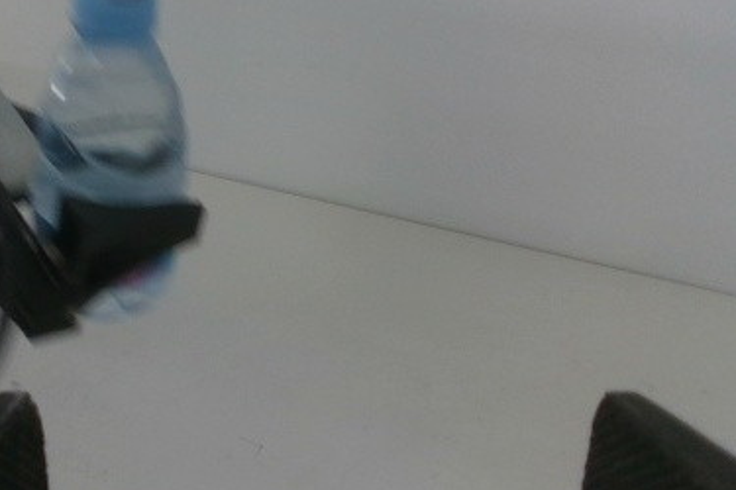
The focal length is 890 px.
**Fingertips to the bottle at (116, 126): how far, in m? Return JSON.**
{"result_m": 0.224}

